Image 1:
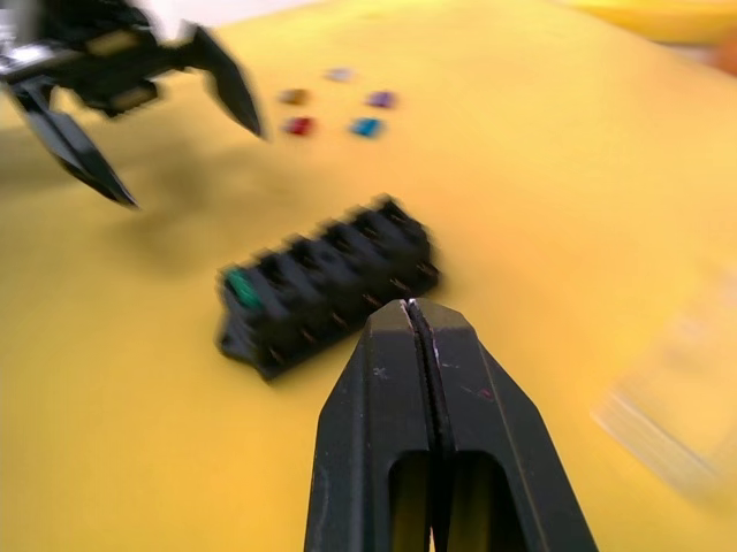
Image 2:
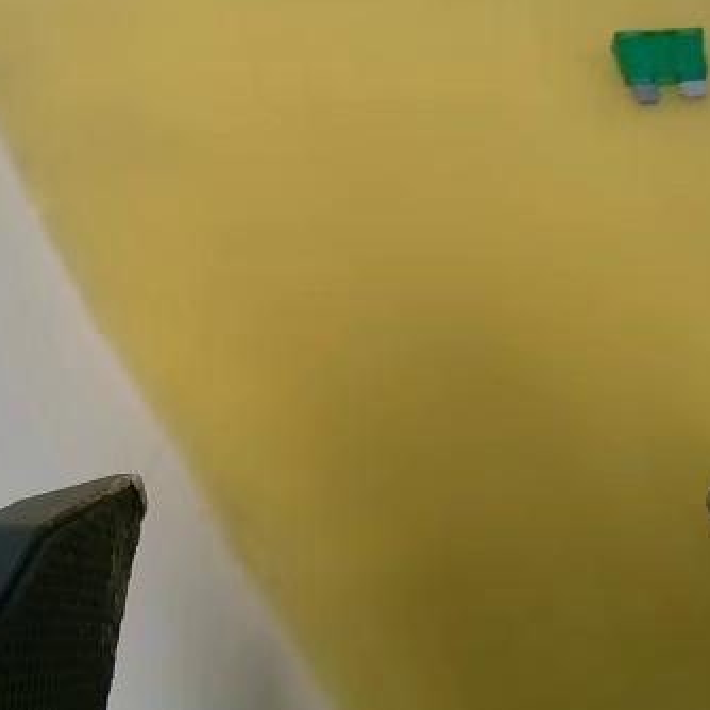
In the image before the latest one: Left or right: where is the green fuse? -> left
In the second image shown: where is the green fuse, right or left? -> right
